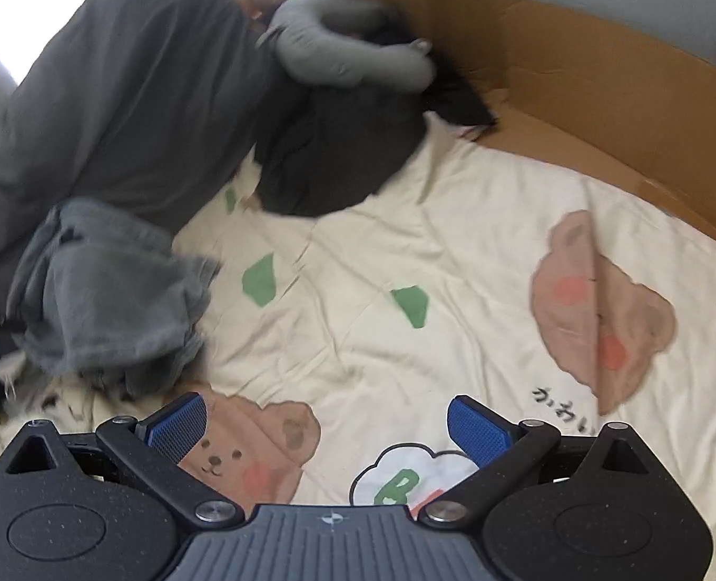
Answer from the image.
Checking: how far is the spot at (276, 177) from the spot at (341, 447)? (Unit: inches) Use a full sentence.
In the real scene, the spot at (276, 177) and the spot at (341, 447) are separated by 15.8 inches, point to point.
Work out how far the spot at (293, 388) is from the spot at (645, 382). (Unit: inches) Use a full sentence.
Measured in 3D, the distance from the spot at (293, 388) to the spot at (645, 382) is 15.1 inches.
Estimate how far from the lens the spot at (135, 291) is. (Unit: inches) Use a full sentence.
From the look of it, the spot at (135, 291) is 18.6 inches from the camera.
The spot at (645, 382) is how far from the camera? (Unit: inches) Use a full sentence.
The depth of the spot at (645, 382) is 12.4 inches.
What's the depth to the spot at (293, 388)? (Unit: inches) Use a full sentence.
The distance from the camera to the spot at (293, 388) is 17.0 inches.
I want to know how far the spot at (341, 447) is from the camera. (Unit: inches) Use a full sentence.
The estimated depth of the spot at (341, 447) from the camera is 15.0 inches.
Checking: how far is the spot at (212, 154) from my camera right now? (Unit: inches) Use a full sentence.
From the lens, the spot at (212, 154) is about 23.6 inches away.
